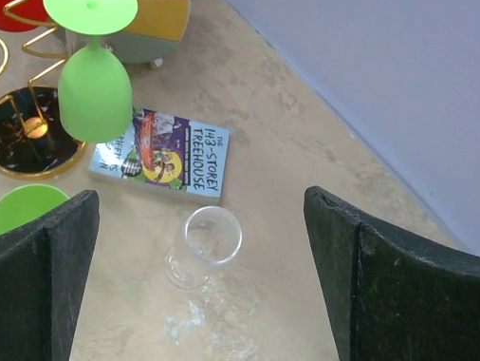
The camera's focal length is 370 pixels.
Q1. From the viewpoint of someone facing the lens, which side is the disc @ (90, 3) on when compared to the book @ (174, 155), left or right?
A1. Right.

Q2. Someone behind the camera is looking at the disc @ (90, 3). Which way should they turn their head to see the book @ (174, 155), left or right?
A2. Right.

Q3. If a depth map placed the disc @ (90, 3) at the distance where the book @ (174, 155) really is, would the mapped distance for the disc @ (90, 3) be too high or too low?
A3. Too high.

